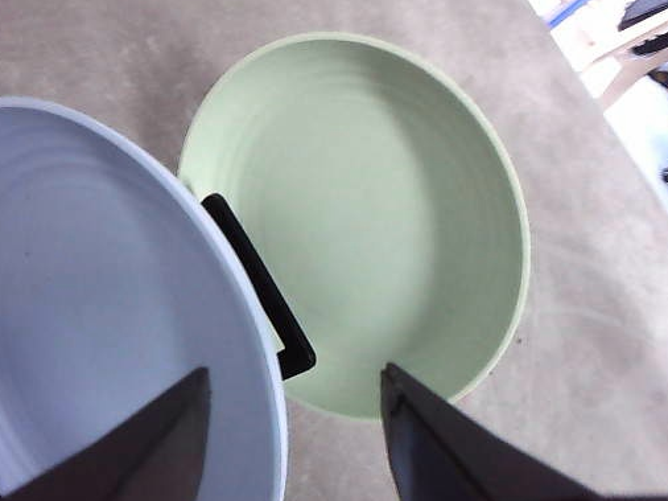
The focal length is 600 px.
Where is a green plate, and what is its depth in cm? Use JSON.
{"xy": [379, 210], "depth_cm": 31.1}
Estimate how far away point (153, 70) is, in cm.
41.7
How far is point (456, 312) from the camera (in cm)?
29.3
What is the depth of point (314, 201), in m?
0.324
